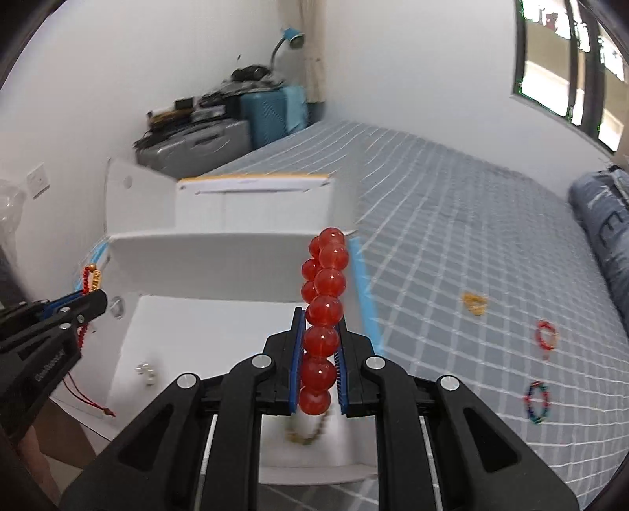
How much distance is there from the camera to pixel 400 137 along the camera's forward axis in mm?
1010

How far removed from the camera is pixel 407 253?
45.0cm

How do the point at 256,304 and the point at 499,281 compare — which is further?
the point at 499,281

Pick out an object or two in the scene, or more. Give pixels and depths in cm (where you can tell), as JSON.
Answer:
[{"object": "thin red bracelet", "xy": [546, 334]}, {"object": "folded blue quilt", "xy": [605, 232]}, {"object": "grey checked bedspread", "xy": [452, 220], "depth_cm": 58.4}, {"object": "multicoloured bead bracelet", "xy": [536, 401]}]

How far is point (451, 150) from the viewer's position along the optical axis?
37.59 inches

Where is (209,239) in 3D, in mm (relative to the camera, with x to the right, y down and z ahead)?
(-128, -19, 258)

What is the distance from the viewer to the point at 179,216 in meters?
0.458

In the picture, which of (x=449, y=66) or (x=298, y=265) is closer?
(x=298, y=265)

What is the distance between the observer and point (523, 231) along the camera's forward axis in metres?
0.581

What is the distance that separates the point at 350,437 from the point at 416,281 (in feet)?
0.895

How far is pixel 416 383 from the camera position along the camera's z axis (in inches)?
2.65

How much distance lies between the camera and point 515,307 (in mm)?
343

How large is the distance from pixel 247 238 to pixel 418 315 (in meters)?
0.260

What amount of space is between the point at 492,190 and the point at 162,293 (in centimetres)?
107.0

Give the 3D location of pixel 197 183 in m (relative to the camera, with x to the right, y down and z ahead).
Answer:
(-0.265, -0.156, 0.457)

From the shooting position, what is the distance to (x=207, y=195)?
1.513ft

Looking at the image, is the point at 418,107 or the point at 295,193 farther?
the point at 418,107

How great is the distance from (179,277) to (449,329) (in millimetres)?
395
